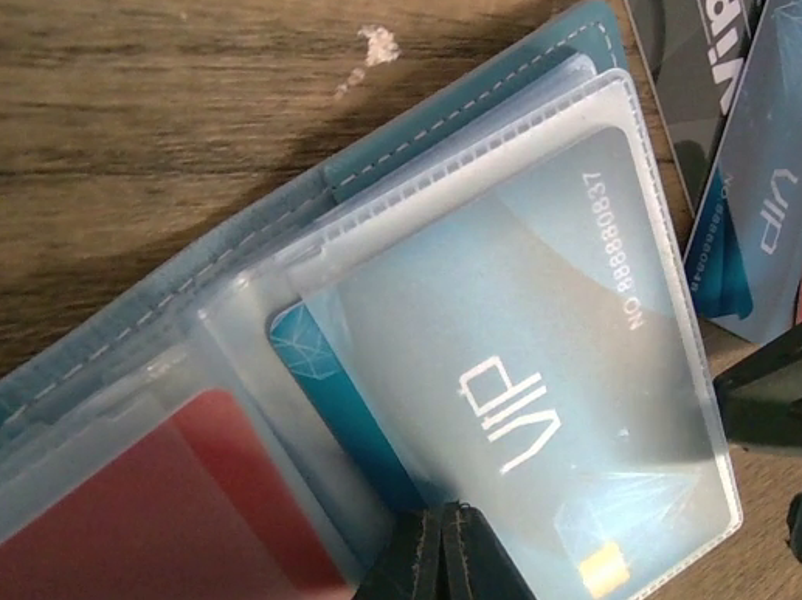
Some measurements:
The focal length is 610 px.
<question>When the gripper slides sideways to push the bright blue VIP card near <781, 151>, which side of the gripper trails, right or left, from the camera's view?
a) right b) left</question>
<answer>b</answer>
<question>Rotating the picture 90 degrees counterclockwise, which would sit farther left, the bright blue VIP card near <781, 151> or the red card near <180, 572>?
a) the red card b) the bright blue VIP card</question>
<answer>b</answer>
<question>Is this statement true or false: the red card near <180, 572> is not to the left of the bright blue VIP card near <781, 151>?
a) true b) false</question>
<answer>b</answer>
